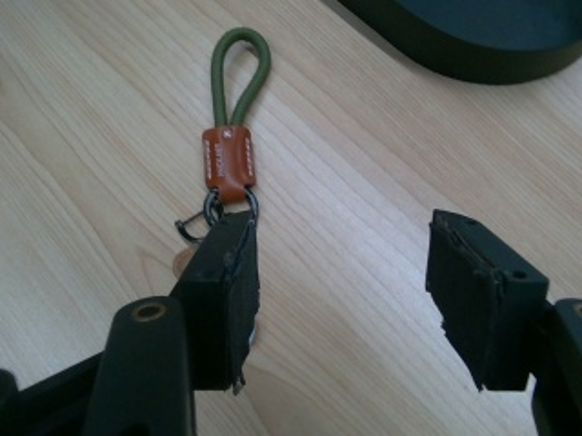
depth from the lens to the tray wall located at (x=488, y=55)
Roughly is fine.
about 20 cm
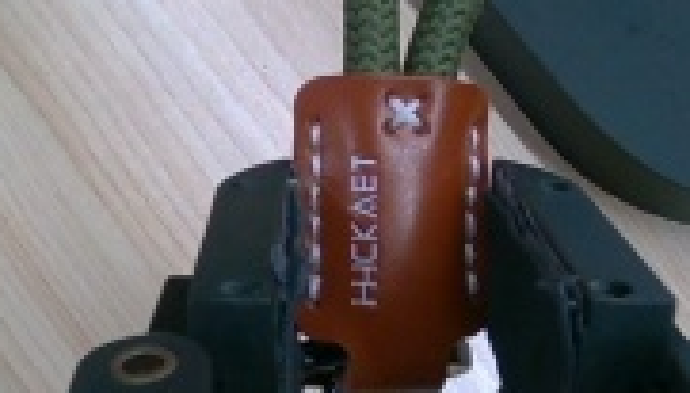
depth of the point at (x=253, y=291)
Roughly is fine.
about 8 cm
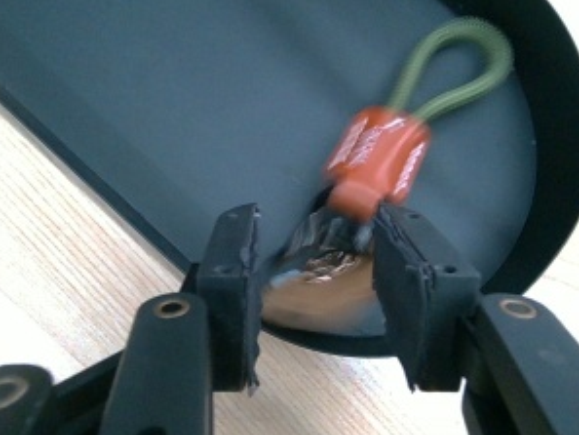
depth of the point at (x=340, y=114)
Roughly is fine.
about 17 cm
